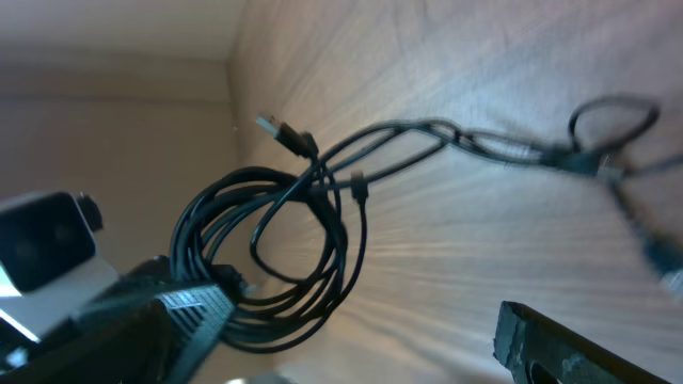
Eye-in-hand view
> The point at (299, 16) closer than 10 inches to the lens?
no
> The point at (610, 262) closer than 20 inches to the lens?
yes
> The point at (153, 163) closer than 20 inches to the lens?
no
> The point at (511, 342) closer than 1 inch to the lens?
no
